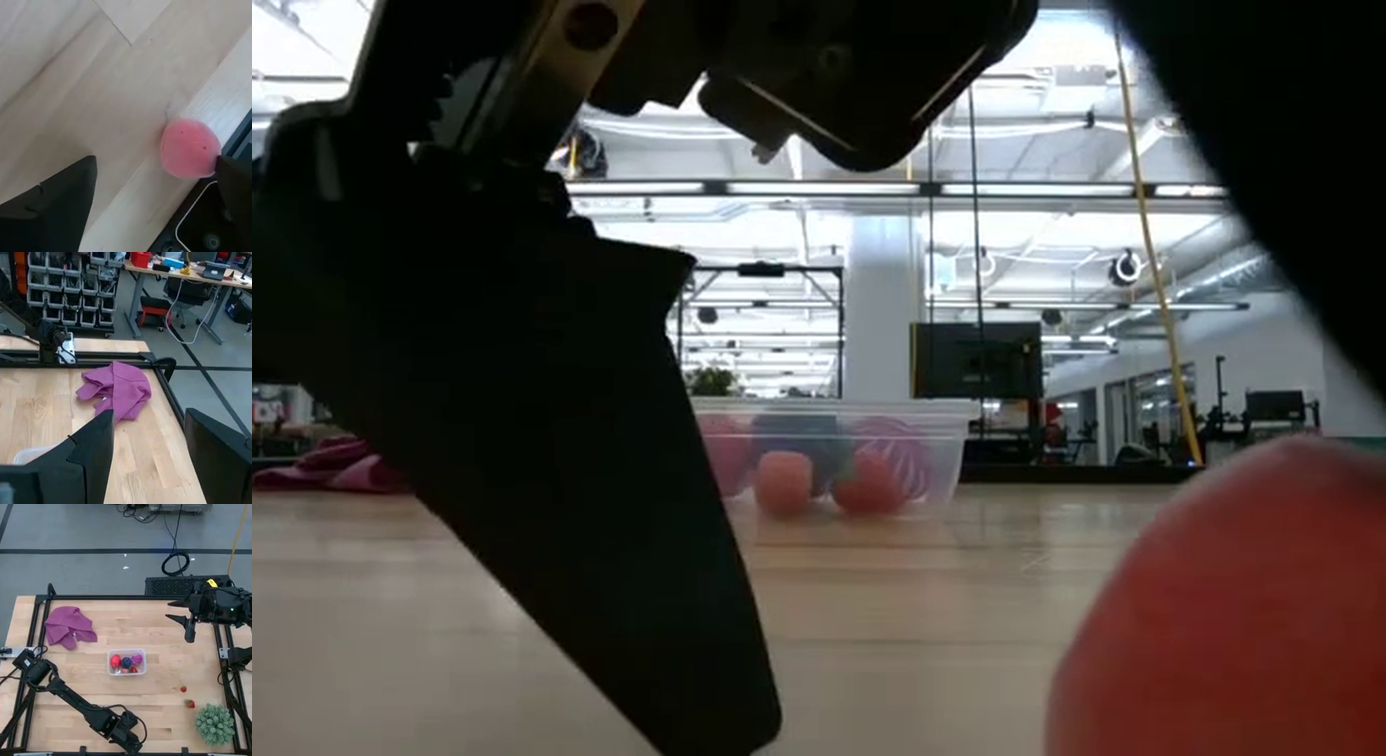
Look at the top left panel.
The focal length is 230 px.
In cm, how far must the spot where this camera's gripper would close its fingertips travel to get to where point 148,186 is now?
2.3

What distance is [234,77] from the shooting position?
0.456ft

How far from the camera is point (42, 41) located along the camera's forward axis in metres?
0.092

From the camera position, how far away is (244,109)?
0.148 meters

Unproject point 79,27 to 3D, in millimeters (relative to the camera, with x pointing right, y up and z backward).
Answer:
(-20, 42, -97)

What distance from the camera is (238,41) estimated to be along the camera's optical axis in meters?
0.135

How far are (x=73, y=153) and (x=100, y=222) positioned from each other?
41 millimetres

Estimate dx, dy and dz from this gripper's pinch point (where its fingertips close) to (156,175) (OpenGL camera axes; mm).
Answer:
(2, -8, -19)

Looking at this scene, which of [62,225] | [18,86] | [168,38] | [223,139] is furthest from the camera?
[223,139]

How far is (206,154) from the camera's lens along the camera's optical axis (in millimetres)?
105

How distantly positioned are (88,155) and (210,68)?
8.5 cm

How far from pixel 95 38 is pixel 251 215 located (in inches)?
3.68

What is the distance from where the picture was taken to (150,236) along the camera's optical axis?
13.4 cm

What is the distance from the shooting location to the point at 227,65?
0.443 ft

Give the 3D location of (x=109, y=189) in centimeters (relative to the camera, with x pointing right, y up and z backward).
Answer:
(-0.8, -3.3, -11.7)

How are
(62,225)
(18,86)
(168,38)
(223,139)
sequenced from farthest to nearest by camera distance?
(223,139), (168,38), (18,86), (62,225)

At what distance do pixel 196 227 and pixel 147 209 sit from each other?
0.093 feet

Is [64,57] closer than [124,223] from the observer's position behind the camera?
Yes

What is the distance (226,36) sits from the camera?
130 millimetres

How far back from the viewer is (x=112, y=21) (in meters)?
0.102

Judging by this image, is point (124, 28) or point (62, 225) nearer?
point (62, 225)

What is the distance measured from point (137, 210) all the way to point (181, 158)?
0.136ft

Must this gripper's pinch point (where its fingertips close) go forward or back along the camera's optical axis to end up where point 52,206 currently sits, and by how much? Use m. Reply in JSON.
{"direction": "back", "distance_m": 0.045}

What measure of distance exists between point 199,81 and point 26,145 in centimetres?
9.6

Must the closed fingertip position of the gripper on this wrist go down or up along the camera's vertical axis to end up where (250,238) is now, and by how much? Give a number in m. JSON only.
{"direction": "down", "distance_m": 0.020}

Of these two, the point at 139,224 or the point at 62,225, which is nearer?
the point at 62,225

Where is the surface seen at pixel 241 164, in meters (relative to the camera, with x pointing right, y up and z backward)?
(0.049, -0.016, -0.092)
